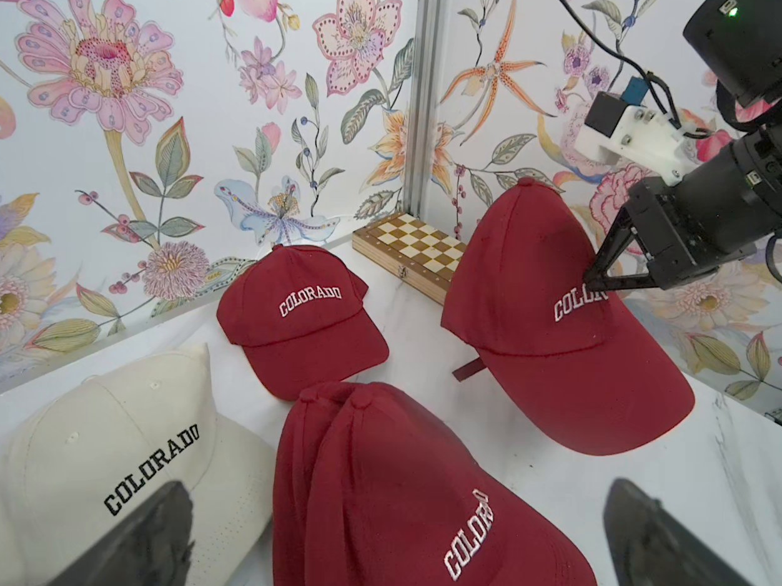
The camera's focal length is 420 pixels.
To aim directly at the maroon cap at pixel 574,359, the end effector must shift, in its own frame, down.
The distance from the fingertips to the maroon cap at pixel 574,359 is 28.8 centimeters.
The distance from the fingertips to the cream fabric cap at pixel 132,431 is 33.0 centimeters.
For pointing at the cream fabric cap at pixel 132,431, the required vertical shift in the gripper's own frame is down.
